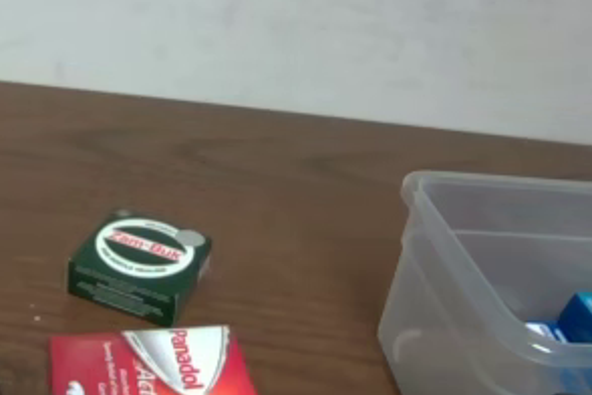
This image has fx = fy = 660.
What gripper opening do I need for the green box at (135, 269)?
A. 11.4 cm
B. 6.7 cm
B.
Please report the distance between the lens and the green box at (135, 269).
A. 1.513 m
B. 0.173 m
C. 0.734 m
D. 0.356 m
D.
